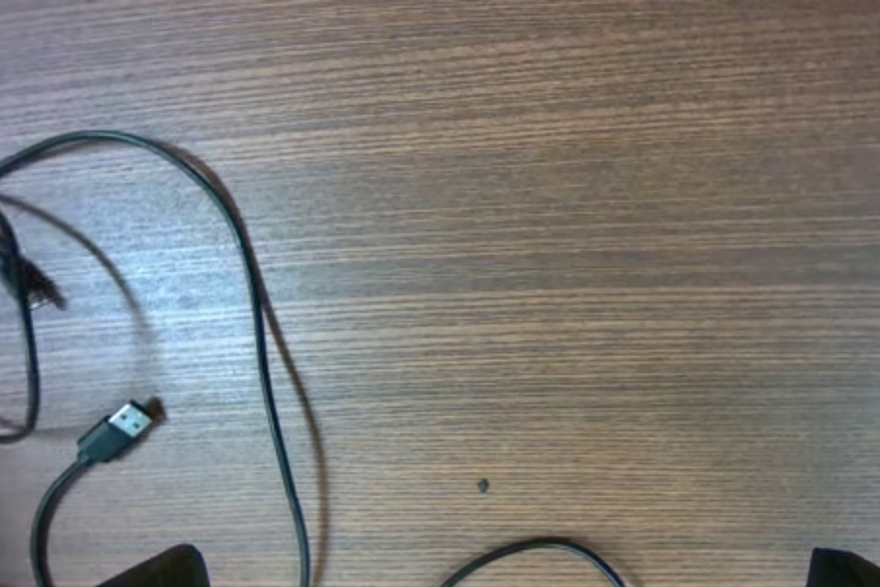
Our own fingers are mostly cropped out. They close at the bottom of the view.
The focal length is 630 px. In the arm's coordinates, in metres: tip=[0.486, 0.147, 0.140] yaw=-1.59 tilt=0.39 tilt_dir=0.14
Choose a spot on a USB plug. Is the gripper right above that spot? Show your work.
USB plug: at (123, 422)
Going straight down, the gripper lands at: (542, 423)
Gap right in the picture ≈ -0.172 m
Gap up in the picture ≈ -0.004 m
Picture right, in the arm's axes = (cos(yaw), sin(yaw)) = (cos(-1.59), sin(-1.59)) = (-0.019, -1.000)
Picture up, in the arm's axes = (-sin(yaw), cos(yaw)) = (1.000, -0.019)
Move = gap right × picture right + gap up × picture up = -0.172 × (-0.019, -1.000) + (-0.004) × (1.000, -0.019) = (-0.001, 0.172) m
New position = tip + move = (0.486, 0.147) + (-0.001, 0.172) = (0.485, 0.319) m
Length of the move = √((-0.001)² + 0.172²) = 0.172 m
Lined up (within 0.02 m)? 0.172 ≥ 0.02, so no
